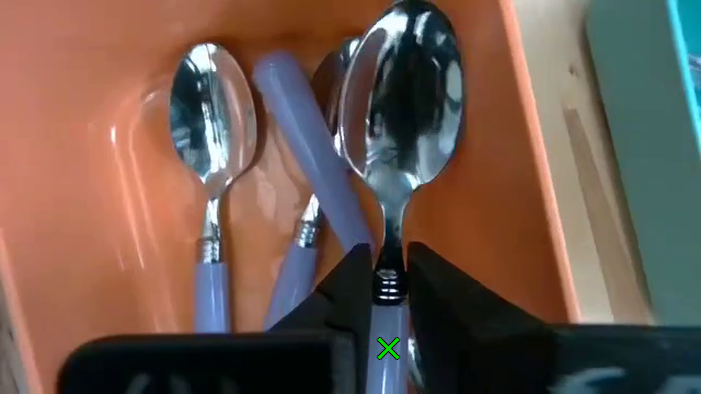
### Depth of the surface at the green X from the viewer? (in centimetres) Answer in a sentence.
The scene depth at the surface at the green X is 11 centimeters.

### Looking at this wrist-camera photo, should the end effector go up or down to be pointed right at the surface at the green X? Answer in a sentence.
Judging by the wrist camera, the tool tip reaches alignment with the surface at the green X by moving down.

